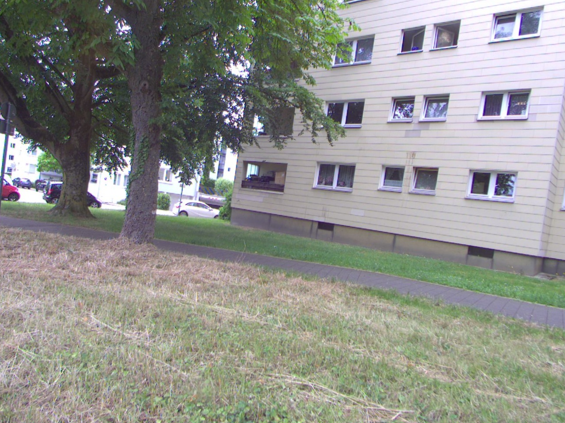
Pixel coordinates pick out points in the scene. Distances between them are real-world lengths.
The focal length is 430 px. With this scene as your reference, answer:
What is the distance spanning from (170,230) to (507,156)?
38.7 ft

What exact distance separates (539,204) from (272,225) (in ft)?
34.9

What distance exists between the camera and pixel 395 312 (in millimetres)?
5940

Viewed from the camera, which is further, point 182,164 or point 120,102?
point 182,164

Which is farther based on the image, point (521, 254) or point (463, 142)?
point (463, 142)

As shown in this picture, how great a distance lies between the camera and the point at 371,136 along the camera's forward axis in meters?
18.2

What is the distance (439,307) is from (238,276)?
10.3ft

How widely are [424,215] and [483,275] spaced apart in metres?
3.90

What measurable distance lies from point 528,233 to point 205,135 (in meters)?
12.4

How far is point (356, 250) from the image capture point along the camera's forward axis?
16.0 meters

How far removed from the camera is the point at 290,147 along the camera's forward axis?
2055 centimetres

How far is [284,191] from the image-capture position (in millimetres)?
20531

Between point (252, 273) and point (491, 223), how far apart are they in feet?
36.1

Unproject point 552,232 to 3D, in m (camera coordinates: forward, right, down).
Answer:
(15.67, 9.07, 0.68)

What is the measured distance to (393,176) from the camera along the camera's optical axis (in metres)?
19.6

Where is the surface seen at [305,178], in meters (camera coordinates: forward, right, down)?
(19.92, 0.99, -1.44)

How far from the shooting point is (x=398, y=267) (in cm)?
1144

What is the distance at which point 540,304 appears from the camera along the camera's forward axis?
914 cm

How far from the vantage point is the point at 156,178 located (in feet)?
25.5

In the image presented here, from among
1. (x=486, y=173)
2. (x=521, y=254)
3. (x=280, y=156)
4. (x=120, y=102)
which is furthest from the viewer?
(x=280, y=156)

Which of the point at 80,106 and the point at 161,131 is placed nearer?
the point at 161,131

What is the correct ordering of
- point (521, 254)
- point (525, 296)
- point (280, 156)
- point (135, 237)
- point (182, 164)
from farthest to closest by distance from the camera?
1. point (280, 156)
2. point (182, 164)
3. point (521, 254)
4. point (525, 296)
5. point (135, 237)

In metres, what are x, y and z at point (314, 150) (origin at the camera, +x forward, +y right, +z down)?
(19.75, 1.38, -2.66)
